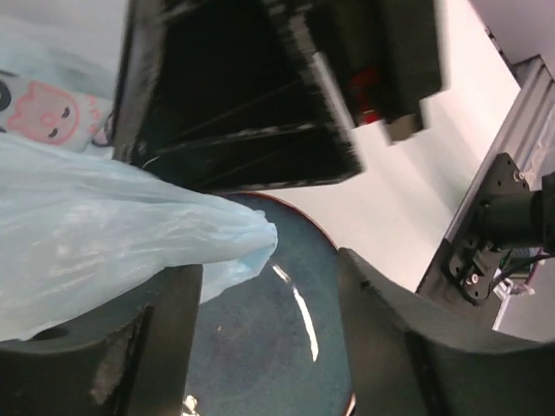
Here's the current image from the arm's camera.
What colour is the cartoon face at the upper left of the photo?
The cartoon face is pink.
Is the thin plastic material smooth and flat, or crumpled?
Crumpled
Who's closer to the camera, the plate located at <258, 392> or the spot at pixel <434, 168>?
The plate located at <258, 392>
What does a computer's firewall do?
Filters network traffic to block unwanted connections
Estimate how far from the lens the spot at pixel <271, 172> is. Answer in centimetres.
11.5 centimetres
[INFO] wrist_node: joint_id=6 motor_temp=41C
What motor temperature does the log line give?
41C
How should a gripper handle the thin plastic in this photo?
Pinch a loose fold of it and lift slowly so that it doesn't tear or snag.
